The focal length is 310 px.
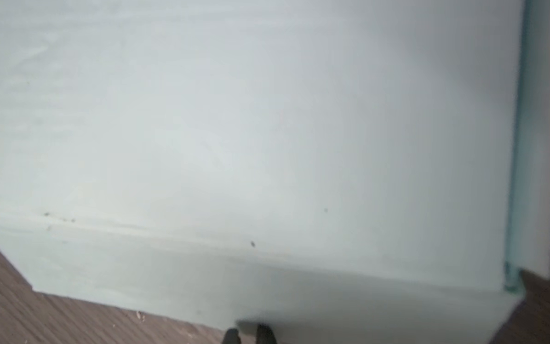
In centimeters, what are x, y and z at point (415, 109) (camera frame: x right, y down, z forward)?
(2.8, -1.2, 6.5)

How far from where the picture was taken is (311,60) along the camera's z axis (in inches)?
2.64

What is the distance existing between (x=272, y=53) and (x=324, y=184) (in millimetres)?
29

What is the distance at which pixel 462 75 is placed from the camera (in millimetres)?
63

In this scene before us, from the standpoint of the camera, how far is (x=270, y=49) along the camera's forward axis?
6.8 centimetres

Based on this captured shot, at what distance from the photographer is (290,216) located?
0.070 m

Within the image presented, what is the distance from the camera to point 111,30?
2.86 inches

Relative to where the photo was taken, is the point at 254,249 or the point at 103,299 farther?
the point at 103,299

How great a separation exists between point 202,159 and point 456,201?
5.4cm

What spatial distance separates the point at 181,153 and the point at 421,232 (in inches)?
2.14

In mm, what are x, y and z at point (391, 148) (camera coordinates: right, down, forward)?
(24, -5, 66)

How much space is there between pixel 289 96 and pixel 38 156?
0.067m

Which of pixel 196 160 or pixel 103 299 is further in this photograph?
pixel 103 299

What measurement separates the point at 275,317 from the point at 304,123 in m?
0.056

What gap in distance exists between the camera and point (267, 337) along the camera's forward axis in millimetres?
95

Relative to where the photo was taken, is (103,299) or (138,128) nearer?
(138,128)

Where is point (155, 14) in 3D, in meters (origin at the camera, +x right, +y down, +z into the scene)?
(-0.029, -0.036, 0.071)

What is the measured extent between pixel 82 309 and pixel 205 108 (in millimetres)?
114

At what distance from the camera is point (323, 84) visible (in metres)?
0.067

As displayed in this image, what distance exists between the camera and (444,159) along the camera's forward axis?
6.4cm

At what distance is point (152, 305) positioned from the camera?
0.115 m
